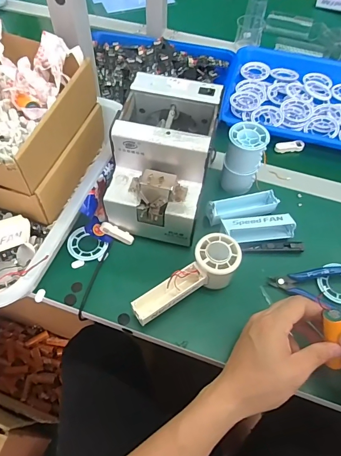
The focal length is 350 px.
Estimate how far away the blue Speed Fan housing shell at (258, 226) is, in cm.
50.6
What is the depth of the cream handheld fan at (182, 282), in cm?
44.8
